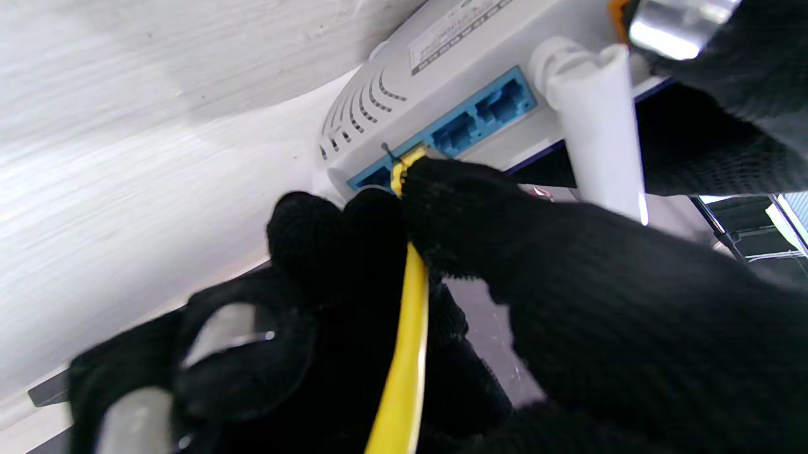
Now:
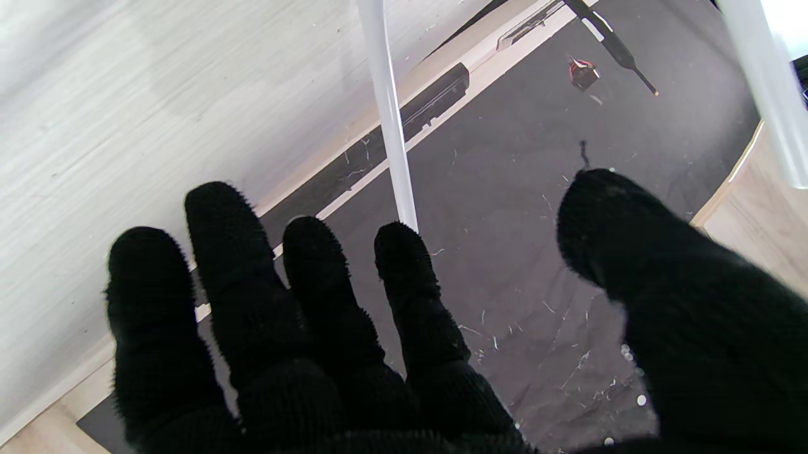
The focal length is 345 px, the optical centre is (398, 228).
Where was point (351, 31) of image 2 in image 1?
[311, 156]
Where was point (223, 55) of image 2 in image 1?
[146, 187]
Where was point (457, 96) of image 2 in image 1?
hidden
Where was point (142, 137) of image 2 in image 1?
[26, 259]
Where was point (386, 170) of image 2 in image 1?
hidden
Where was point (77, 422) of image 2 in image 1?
out of view
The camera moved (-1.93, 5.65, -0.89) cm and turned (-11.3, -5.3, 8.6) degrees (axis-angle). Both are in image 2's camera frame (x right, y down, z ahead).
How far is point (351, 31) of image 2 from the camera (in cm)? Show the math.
In image 1: (311, 156)
Lens distortion: small
With the camera's turn undone = (311, 156) rotated by (11.3, 5.3, -8.6) degrees = (325, 96)
Shift in y = 96 - 31 = 65 px
Pixels from centre = 96 - 228 = -132 px
Depth = (focal length · move down - pixels from centre · move ahead) / shift = (345 · 5.65 - (-132) · (-0.89)) / 65 = (1949.25 - 117.48) / 65 = 1831.77 / 65 = 28.2 cm
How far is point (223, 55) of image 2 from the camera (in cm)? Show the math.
In image 1: (146, 187)
Lens distortion: small
With the camera's turn undone = (146, 187) rotated by (11.3, 5.3, -8.6) degrees = (177, 156)
Shift in y = 156 - 55 = 101 px
Pixels from centre = 156 - 228 = -72 px
Depth = (focal length · move down - pixels from centre · move ahead) / shift = (345 · 5.65 - (-72) · (-0.89)) / 101 = (1949.25 - 64.08) / 101 = 1885.17 / 101 = 18.7 cm
